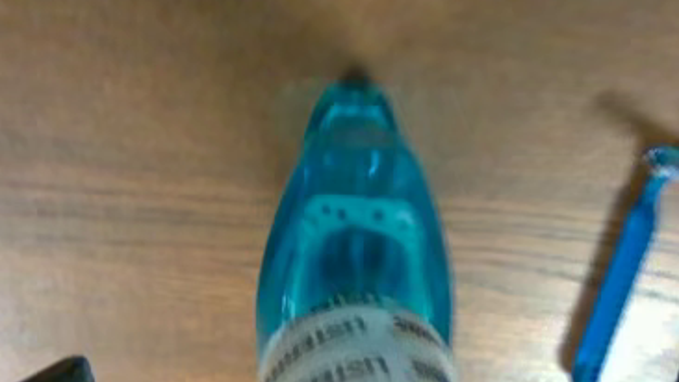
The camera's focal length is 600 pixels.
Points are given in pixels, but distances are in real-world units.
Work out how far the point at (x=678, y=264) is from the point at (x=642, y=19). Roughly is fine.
0.11 m.
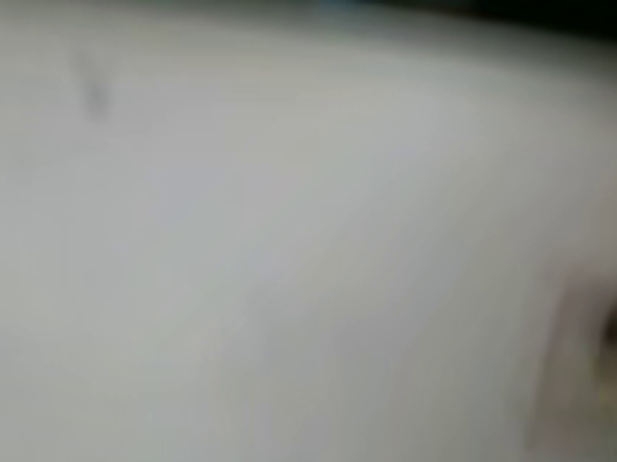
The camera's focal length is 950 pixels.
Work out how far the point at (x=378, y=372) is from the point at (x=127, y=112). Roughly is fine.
0.26 m.
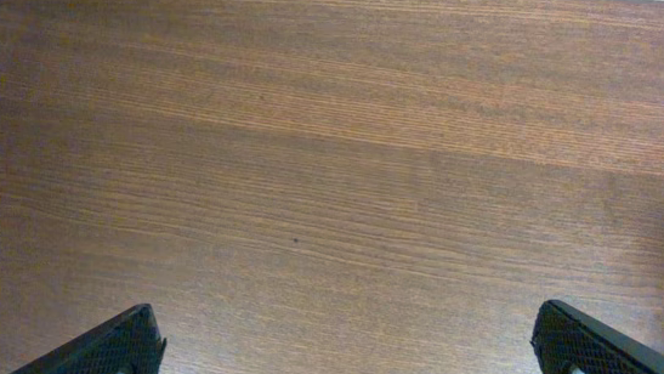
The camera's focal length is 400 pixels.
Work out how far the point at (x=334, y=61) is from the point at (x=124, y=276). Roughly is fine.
0.27 m.
